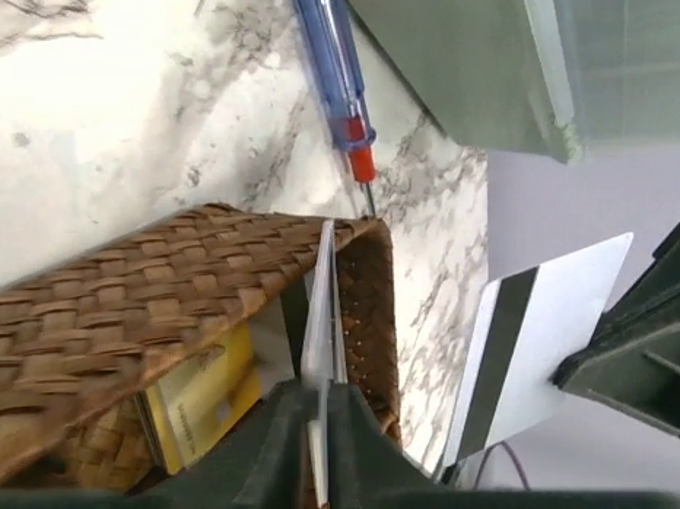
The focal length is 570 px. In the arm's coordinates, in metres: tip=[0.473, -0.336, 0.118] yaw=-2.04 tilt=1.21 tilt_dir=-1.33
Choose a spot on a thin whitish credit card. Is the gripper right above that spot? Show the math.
Thin whitish credit card: pixel (537, 314)
Going straight down, the gripper lands at: (67, 350)
Error right in the picture ~ 0.044 m
Error up in the picture ~ 0.017 m
Picture right, in the arm's axes = (cos(yaw), sin(yaw)) = (cos(-2.04), sin(-2.04)) = (-0.452, -0.892)
Picture up, in the arm's axes = (-sin(yaw), cos(yaw)) = (0.892, -0.452)
Move = error right * picture right + error up * picture up = 0.044 * (-0.452, -0.892) + 0.017 * (0.892, -0.452) = (-0.005, -0.047) m
Goal = tip + move = (0.473, -0.336) + (-0.005, -0.047) = (0.468, -0.383) m
Distance to move = sqrt((-0.005)**2 + (-0.047)**2) = 0.047 m
Lined up (within 0.02 m)? 0.047 >= 0.02, so no
